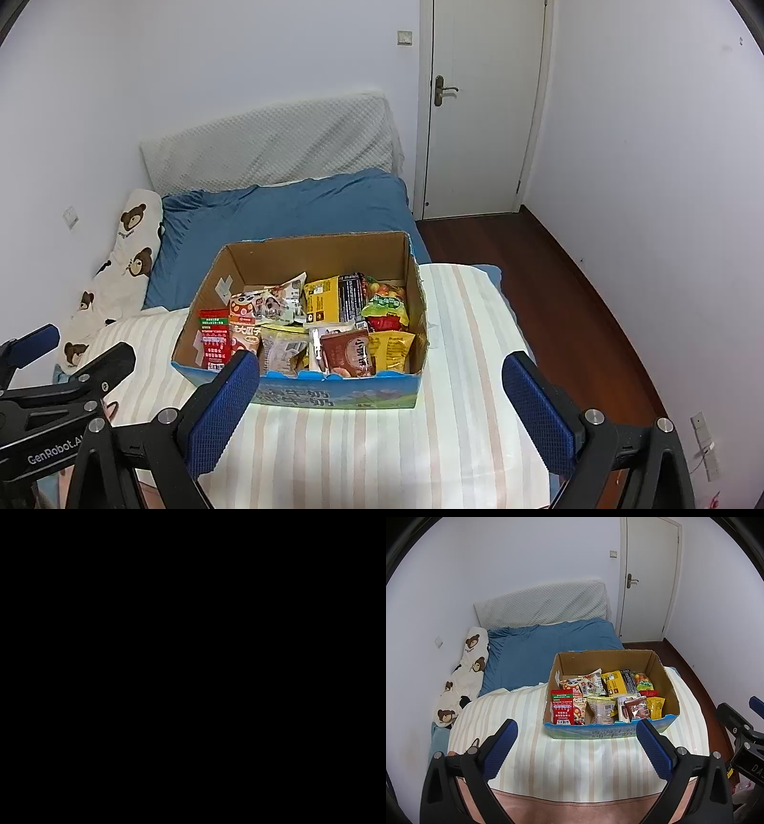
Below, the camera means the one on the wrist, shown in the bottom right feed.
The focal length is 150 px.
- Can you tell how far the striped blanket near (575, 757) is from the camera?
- I'd say 33.5 centimetres.
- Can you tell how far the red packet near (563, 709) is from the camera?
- I'd say 37.0 centimetres.
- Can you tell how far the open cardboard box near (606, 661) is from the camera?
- I'd say 47.4 centimetres.
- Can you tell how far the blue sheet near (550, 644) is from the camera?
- I'd say 125.3 centimetres.
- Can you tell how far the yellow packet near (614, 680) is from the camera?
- I'd say 44.9 centimetres.
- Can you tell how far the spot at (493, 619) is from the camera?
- I'd say 138.3 centimetres.
